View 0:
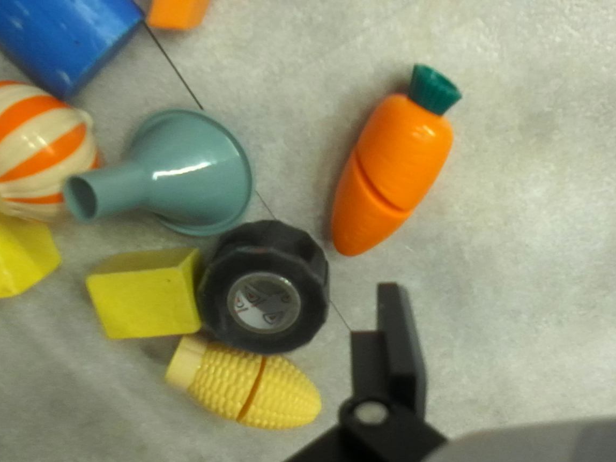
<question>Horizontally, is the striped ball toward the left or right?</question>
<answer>left</answer>
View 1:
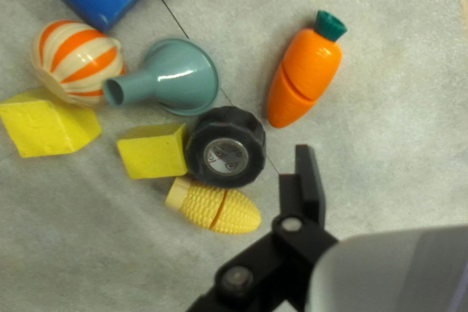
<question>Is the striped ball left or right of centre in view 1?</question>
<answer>left</answer>
